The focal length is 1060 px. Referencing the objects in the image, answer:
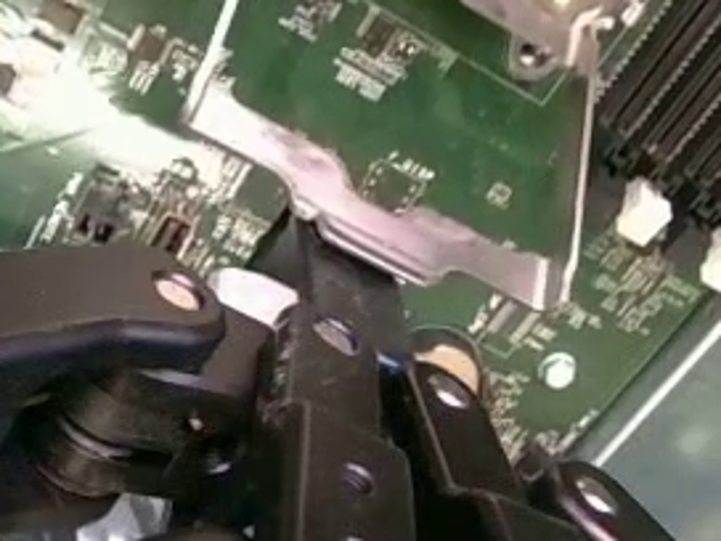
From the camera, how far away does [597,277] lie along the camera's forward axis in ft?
0.718

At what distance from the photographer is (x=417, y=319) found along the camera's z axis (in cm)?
21.9

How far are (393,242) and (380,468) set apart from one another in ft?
0.209

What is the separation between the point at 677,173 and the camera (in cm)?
19.9

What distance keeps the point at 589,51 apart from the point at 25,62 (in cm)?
10.0

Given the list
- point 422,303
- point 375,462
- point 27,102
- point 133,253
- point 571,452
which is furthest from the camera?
point 571,452

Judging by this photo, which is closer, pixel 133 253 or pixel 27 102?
pixel 133 253

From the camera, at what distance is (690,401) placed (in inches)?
8.58

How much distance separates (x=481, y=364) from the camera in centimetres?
22.4

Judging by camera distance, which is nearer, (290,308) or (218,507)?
(218,507)

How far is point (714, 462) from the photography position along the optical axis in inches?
8.05

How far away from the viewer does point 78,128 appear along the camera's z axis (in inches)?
7.56

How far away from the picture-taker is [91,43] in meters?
0.185

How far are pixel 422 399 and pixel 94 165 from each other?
9.5 cm

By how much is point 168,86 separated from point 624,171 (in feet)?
0.273

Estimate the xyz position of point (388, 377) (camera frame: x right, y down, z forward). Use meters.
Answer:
(0.003, 0.014, 0.136)

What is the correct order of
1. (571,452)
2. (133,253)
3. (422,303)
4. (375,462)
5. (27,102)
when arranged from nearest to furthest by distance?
(375,462), (133,253), (27,102), (422,303), (571,452)

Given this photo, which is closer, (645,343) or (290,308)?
(290,308)

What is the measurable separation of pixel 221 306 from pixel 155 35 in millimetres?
79

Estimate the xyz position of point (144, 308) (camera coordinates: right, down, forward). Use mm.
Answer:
(-23, 4, 112)

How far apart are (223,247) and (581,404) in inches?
3.40

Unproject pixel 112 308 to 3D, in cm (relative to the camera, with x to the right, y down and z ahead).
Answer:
(-2.5, 0.4, 10.6)

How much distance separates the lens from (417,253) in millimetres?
158
